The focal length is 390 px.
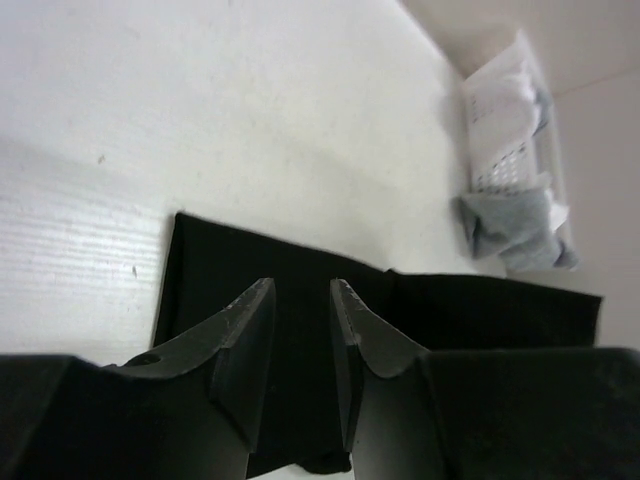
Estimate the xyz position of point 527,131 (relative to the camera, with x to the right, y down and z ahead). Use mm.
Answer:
(310, -165, 557)

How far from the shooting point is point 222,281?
25.2 centimetres

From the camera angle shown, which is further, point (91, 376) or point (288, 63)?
point (288, 63)

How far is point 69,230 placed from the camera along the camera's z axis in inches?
7.78

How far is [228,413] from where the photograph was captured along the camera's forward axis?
8.5 cm

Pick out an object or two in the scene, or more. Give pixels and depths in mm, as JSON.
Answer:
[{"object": "clothes", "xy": [450, 311], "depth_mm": 330}]

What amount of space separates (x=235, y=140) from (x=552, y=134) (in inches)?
28.39

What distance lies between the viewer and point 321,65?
0.38m

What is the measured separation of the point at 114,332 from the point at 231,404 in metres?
0.15

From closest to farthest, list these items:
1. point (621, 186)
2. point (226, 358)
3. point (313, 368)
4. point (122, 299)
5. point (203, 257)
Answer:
point (226, 358) → point (122, 299) → point (203, 257) → point (313, 368) → point (621, 186)

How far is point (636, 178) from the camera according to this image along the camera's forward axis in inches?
26.13

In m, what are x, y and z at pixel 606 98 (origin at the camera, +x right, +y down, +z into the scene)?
(0.546, -0.273, 0.716)

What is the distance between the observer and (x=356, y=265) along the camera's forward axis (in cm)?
36.4

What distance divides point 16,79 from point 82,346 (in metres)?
0.14

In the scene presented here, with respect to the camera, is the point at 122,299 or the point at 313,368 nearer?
the point at 122,299

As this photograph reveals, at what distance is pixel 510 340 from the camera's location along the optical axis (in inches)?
11.51

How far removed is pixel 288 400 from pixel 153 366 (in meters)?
0.23

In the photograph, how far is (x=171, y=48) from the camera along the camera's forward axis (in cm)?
25.6
